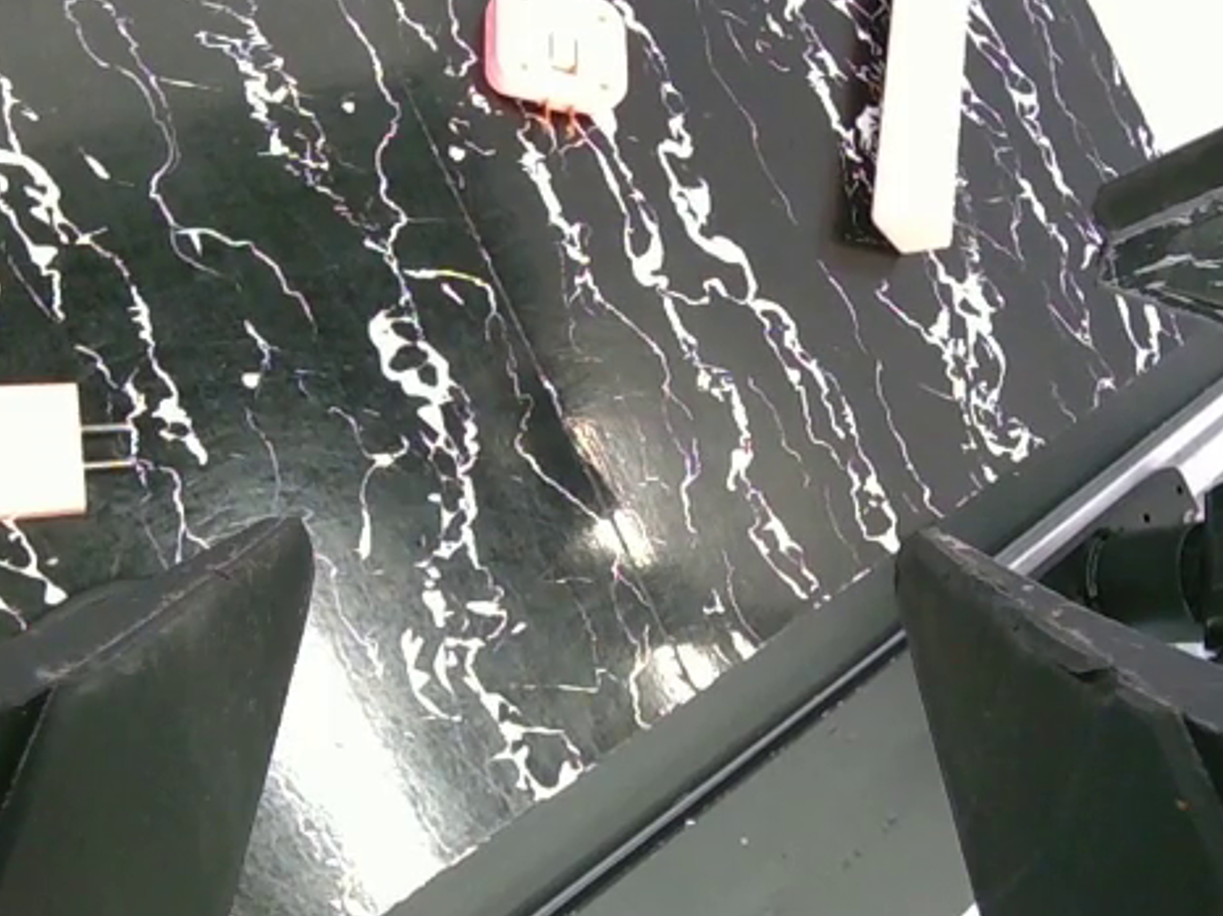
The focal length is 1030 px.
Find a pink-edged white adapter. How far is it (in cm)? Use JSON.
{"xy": [560, 45], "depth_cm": 46.5}
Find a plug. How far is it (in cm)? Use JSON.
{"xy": [3, 452], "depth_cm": 31.7}
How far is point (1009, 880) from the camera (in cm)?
10.9
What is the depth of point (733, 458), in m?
0.480
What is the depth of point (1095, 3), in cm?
70.8
